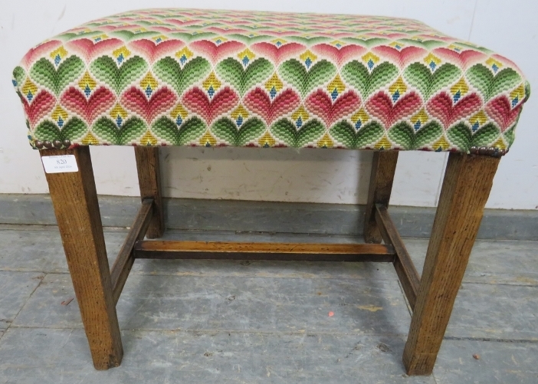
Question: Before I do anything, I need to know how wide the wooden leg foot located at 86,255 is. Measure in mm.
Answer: 46

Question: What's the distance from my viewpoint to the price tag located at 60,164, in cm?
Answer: 67.6

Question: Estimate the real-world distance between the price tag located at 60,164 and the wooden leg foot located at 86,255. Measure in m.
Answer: 0.125

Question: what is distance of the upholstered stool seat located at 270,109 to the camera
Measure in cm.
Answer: 64.2

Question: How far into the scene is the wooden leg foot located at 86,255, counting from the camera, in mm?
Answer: 742

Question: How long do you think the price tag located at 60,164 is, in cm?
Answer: 3.6

